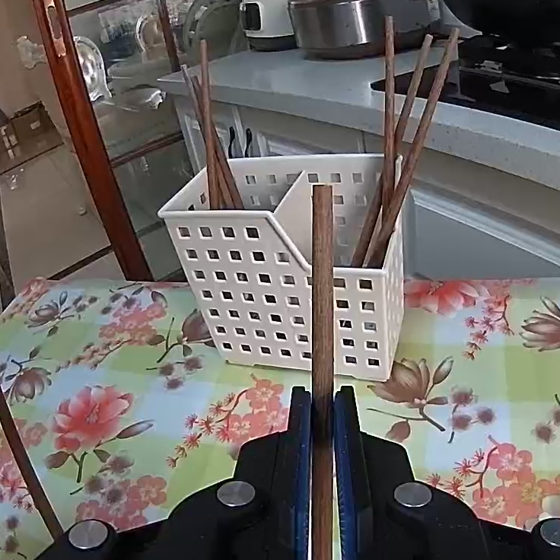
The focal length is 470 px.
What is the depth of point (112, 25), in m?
1.124
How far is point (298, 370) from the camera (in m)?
0.364
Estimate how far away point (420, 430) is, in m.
0.304
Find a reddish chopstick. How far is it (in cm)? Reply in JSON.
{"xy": [380, 243], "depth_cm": 30.4}
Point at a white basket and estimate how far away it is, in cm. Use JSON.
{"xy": [244, 261], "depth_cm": 29.9}
